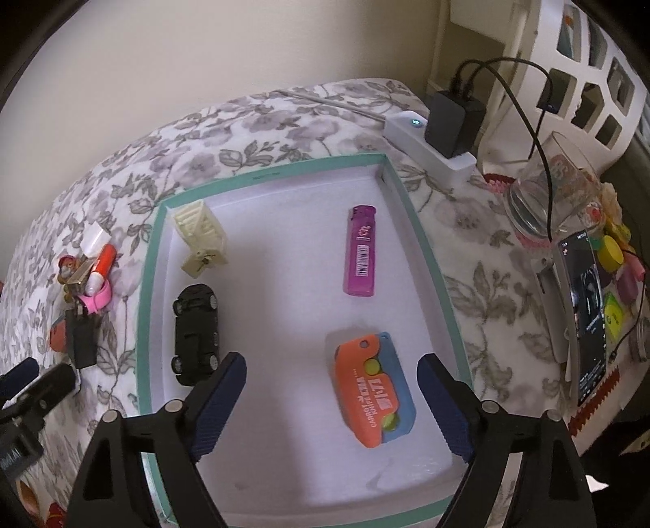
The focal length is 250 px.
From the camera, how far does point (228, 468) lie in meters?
0.136

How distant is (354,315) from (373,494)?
13.4cm

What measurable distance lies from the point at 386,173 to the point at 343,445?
0.757 feet

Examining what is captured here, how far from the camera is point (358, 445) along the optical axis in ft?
0.469

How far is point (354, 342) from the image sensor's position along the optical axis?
15.0 cm

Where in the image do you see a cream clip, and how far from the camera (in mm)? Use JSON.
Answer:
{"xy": [202, 238], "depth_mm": 168}

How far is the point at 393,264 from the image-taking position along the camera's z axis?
19.4 cm

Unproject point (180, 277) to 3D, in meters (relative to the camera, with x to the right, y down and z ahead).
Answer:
(-0.135, -0.008, 0.198)

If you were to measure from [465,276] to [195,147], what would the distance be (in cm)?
37.4

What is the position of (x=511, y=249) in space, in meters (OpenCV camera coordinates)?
(0.180, -0.036, 0.198)

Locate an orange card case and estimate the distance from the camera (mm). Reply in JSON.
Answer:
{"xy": [374, 390], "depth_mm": 137}

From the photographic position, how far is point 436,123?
0.621 feet

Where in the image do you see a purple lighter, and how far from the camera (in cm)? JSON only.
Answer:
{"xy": [360, 251], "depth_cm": 18.6}

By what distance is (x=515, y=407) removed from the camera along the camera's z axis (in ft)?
0.469

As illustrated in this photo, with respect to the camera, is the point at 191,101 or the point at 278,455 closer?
the point at 278,455

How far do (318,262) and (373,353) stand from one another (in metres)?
0.086

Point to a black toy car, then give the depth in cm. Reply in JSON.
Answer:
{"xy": [196, 334], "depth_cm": 15.2}

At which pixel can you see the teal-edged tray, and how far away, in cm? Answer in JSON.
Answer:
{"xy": [150, 260], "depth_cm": 18.0}

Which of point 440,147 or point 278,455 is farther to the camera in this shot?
point 440,147

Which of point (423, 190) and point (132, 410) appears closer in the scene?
point (132, 410)

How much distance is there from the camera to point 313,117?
28.7 cm

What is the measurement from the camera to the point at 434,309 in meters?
0.172
